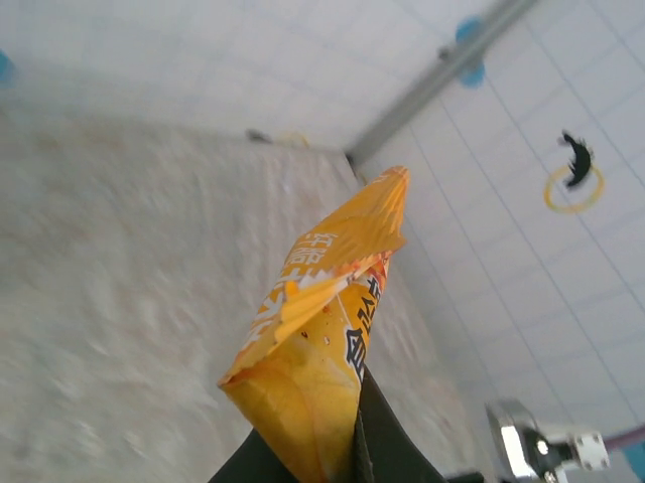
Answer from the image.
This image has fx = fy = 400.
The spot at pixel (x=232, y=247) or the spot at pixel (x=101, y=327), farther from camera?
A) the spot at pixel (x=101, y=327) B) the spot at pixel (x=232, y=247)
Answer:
B
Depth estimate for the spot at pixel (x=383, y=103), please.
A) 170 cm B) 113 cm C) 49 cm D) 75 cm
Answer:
D
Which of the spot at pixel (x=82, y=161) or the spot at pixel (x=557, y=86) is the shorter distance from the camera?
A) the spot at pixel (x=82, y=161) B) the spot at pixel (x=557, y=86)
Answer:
A
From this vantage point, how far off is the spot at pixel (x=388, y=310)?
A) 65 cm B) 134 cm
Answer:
A
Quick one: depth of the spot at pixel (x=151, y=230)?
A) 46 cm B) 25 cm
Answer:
A
